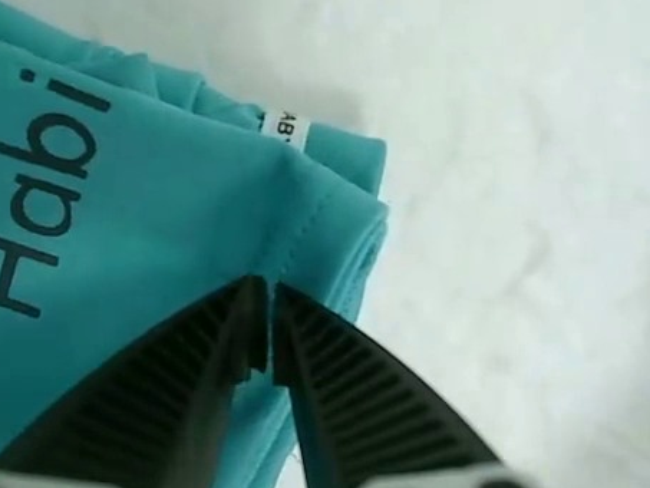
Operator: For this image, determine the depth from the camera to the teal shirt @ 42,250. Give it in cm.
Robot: About 13.2 cm from the camera.
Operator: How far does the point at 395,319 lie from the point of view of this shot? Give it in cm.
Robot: The depth is 16.5 cm.
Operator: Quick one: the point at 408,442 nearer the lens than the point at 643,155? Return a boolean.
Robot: true
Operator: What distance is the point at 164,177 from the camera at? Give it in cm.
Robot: Around 13.0 cm.
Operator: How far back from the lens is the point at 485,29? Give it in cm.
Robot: Somewhere near 14.9 cm.
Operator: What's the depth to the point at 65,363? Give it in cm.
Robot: Roughly 13.9 cm from the viewpoint.
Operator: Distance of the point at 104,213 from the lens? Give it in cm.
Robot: That's 13.1 cm.
